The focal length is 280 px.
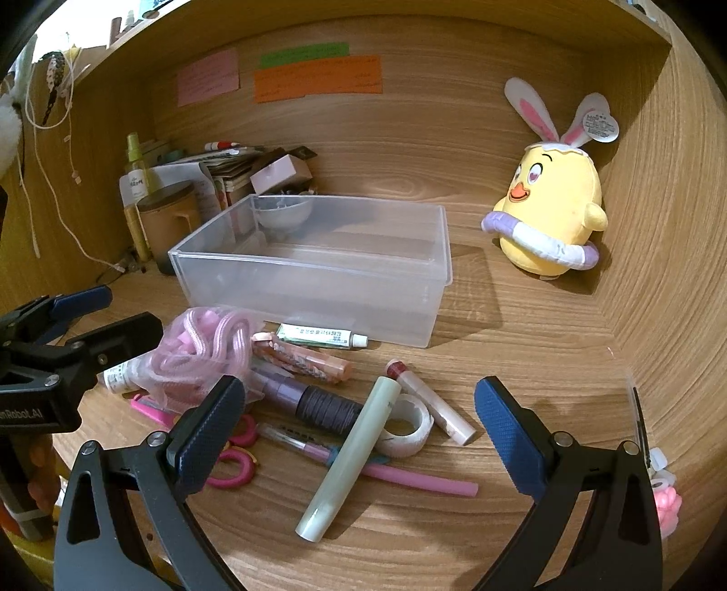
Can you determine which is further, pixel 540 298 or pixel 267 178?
pixel 267 178

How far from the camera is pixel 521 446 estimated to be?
0.067m

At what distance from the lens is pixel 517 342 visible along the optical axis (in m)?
0.235

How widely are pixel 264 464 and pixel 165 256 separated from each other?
30.7 cm

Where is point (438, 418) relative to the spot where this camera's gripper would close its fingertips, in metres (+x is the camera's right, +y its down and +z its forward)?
(0.053, 0.042, 0.043)

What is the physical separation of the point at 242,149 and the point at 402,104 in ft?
0.793

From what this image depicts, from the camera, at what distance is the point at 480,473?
145mm

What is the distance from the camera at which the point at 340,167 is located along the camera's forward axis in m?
0.412

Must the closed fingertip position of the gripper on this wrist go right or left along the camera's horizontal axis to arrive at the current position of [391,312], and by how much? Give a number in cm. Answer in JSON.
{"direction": "right", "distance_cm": 2.5}

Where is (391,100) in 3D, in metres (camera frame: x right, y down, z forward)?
(0.049, -0.294, 0.331)

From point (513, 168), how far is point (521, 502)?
0.425 m

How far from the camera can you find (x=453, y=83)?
11.55 inches

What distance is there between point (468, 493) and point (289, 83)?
53.0cm

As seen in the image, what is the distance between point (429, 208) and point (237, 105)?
1.219 feet

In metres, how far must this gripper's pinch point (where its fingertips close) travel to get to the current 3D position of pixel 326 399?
0.049

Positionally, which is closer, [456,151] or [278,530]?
[278,530]

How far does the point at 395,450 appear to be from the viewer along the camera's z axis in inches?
6.00

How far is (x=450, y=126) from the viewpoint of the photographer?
0.337 meters

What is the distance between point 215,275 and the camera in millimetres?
236

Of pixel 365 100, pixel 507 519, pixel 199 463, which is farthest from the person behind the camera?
pixel 365 100

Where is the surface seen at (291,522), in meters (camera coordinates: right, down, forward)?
(-0.040, 0.131, 0.125)

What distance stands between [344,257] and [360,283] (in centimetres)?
15.6

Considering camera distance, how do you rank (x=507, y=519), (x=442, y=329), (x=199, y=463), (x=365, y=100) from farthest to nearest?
(x=365, y=100), (x=442, y=329), (x=507, y=519), (x=199, y=463)

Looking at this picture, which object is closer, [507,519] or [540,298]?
[507,519]

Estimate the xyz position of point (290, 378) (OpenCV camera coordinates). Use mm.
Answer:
(-45, 51, 178)

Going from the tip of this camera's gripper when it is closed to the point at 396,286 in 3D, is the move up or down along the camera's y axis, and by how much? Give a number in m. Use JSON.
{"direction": "up", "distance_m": 0.048}

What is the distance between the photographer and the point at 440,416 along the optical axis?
0.565 ft
